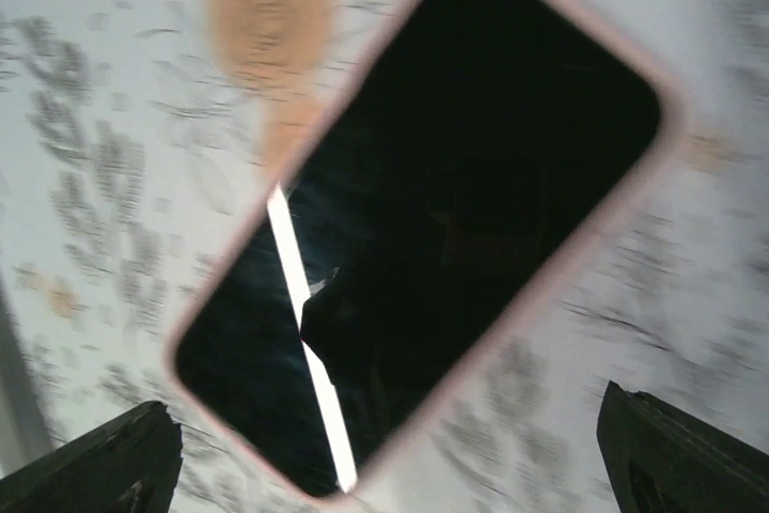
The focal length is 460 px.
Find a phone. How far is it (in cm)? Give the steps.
Location: (495, 128)
Edges: (310, 156), (503, 309)
Size in pixels = √((503 − 310)² + (309 − 156)²) = 246 px
Physical size ≈ 7.1 cm
Depth = focal length × physical size / size in pixels = 460 × 7.1 / 246 = 13.3 cm
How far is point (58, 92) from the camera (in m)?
0.147
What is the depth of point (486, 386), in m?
0.135
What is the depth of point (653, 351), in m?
0.126
